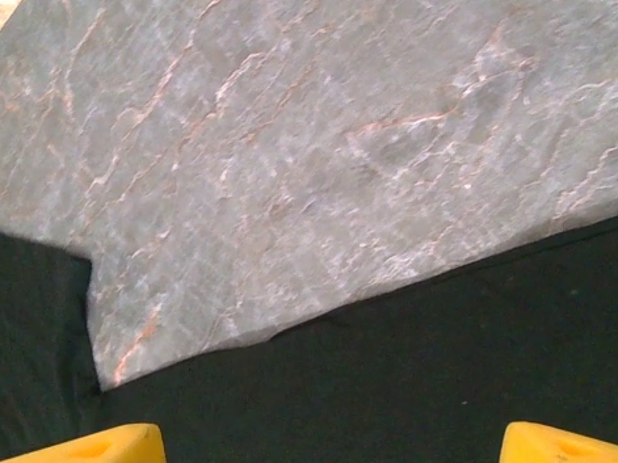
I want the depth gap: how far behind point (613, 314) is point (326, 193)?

About 6.4 cm

